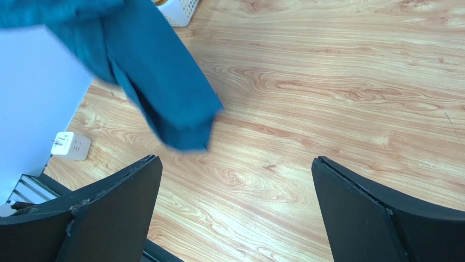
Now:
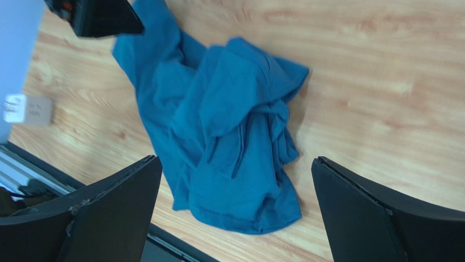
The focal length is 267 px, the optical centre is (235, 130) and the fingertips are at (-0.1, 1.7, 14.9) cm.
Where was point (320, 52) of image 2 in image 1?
[318, 112]
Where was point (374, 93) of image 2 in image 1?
[360, 143]
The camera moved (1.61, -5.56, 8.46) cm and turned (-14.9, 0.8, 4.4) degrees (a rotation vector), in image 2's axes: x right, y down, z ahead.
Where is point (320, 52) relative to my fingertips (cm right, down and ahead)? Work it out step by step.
Same point in image 1: (318, 112)
Lens distortion: small
Corrected for the turn = (318, 112) rotated by (14.9, -0.8, -4.4) degrees = (314, 33)
Shift in y = 33 - 52 = -19 px
Pixels from centre = 33 - 130 = -97 px
Depth = (focal length * move down - pixels from centre * move ahead) / shift = (267 * (-5.56) - (-97) * 8.46) / (-19) = (-1484.52 - (-820.62)) / (-19) = -663.9 / (-19) = 34.9 cm
Right of the camera = (x - centre x) * depth / focal length = (320 - 235) * 34.9 / 267 = 11.1 cm
Down from the camera = (y - centre y) * depth / focal length = (52 - 130) * 34.9 / 267 = -10.2 cm
Offset = (right, down, depth) - fingertips = (11.1, -10.2, 34.9) - (-0.1, 1.7, 14.9) = (11.2, -11.9, 20.0) cm
Would the fingertips close on that exact spot? no
